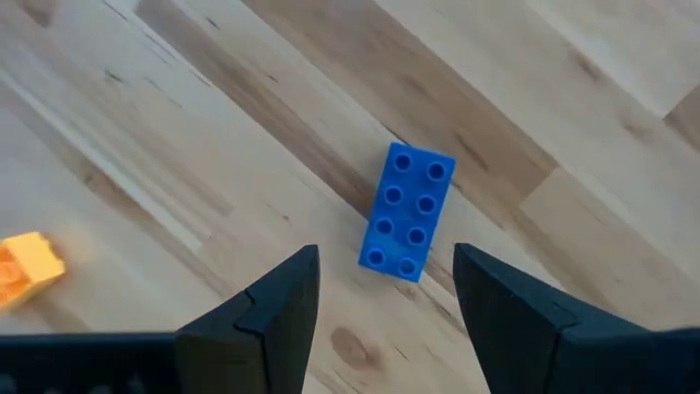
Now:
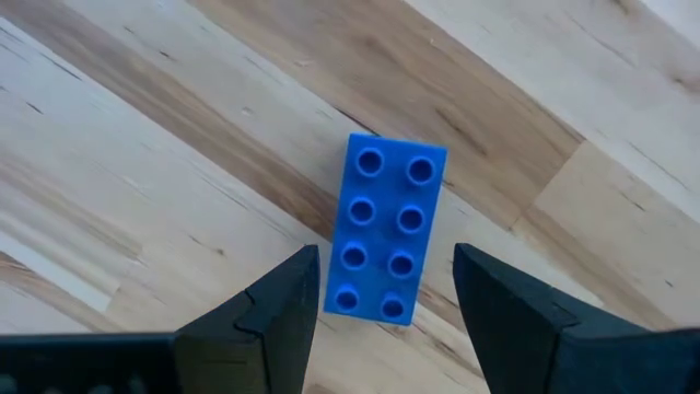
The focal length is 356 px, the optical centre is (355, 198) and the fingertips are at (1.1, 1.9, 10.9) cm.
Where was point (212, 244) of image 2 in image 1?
[281, 211]
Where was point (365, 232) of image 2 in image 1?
[394, 210]
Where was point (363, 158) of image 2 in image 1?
[398, 159]
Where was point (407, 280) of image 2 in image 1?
[419, 248]
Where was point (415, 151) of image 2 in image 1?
[433, 158]
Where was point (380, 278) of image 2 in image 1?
[400, 244]
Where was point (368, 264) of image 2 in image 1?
[393, 233]
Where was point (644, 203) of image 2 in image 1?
[600, 216]
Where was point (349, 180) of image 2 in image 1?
[387, 172]
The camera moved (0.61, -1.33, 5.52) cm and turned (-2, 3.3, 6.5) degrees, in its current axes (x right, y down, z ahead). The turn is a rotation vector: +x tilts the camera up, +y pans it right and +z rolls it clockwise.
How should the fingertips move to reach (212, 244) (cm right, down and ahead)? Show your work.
In image 1: (281, 211)
Lens distortion: small
Without the rotation = (281, 211) rotated by (2, -3.3, -6.5) degrees = (261, 208)
Shift in x = 261 - 212 = 49 px
Pixels from centre = 261 - 355 = -94 px
Depth = (focal length * move right - pixels from centre * move ahead) / shift = (356 * 0.61 - (-94) * 5.52) / 49 = (217.16 - (-518.88)) / 49 = 736.04 / 49 = 15.0 cm
Right of the camera = (x - centre x) * depth / focal length = (212 - 355) * 15.0 / 356 = -6.0 cm
Down from the camera = (y - centre y) * depth / focal length = (244 - 198) * 15.0 / 356 = 1.9 cm
From the fingertips = (right, down, depth) - fingertips = (-6.0, 1.9, 15.0) - (1.1, 1.9, 10.9) = (-7.1, 0.0, 4.1) cm
Would the fingertips close on that exact spot? no
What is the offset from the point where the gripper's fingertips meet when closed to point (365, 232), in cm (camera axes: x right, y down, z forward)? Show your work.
In image 1: (394, 210)
Lens distortion: small
Without the rotation = (394, 210) rotated by (2, -3.3, -6.5) degrees = (374, 194)
Shift in y = 194 - 232 = -38 px
Pixels from centre = 194 - 198 = -4 px
Depth = (focal length * move down - pixels from centre * move ahead) / shift = (356 * (-1.33) - (-4) * 5.52) / (-38) = (-473.48 - (-22.08)) / (-38) = -451.4 / (-38) = 11.9 cm
Right of the camera = (x - centre x) * depth / focal length = (365 - 355) * 11.9 / 356 = 0.3 cm
Down from the camera = (y - centre y) * depth / focal length = (232 - 198) * 11.9 / 356 = 1.1 cm
From the fingertips = (right, down, depth) - fingertips = (0.3, 1.1, 11.9) - (1.1, 1.9, 10.9) = (-0.8, -0.8, 1.0) cm
Would the fingertips close on that exact spot? maybe
